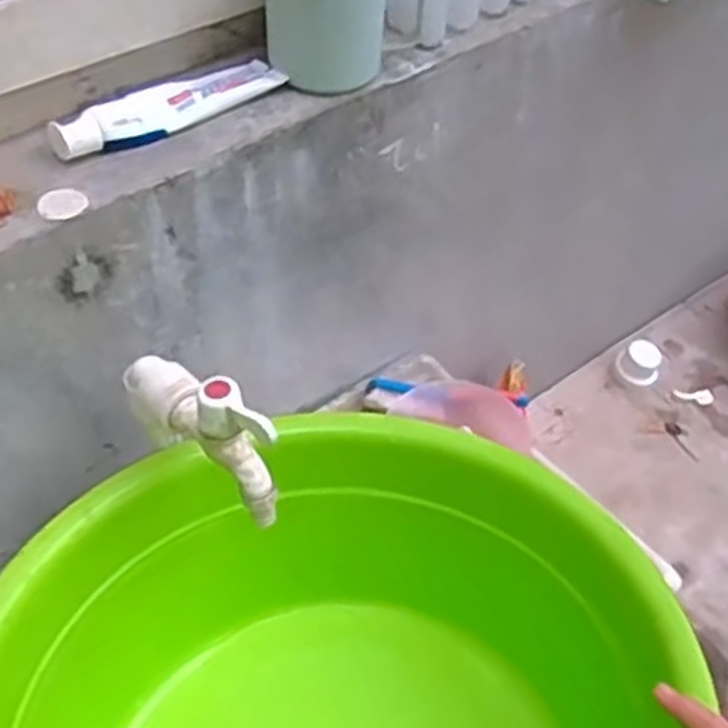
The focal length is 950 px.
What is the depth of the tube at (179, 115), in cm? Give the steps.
Opposite edges: (52, 150), (283, 73)
Physical size ~ 16.2 cm
Apparent size = sqrt((283 - 52)**2 + (150 - 73)**2) = 243 px
Depth = focal length * physical size / apparent size = 950 * 16.2 / 243 = 63.3 cm
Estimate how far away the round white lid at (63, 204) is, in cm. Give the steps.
Opposite edges: (36, 210), (89, 199)
Physical size ~ 3.2 cm
Apparent size = sqrt((89 - 36)**2 + (210 - 199)**2) = 54 px
Depth = focal length * physical size / apparent size = 950 * 3.2 / 54 = 56.3 cm
